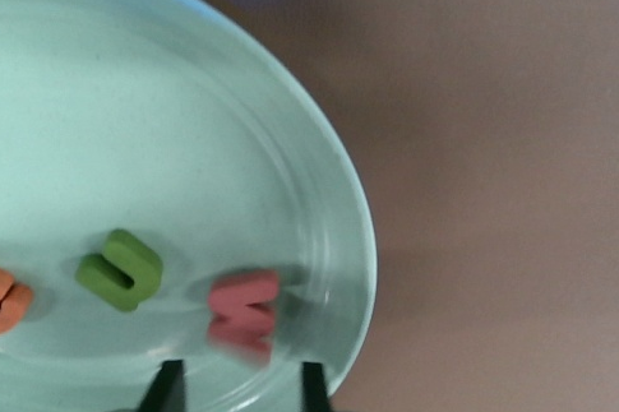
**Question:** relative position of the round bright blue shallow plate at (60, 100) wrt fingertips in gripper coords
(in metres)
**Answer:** 0.052 m left / 0.094 m up / 0.011 m back.

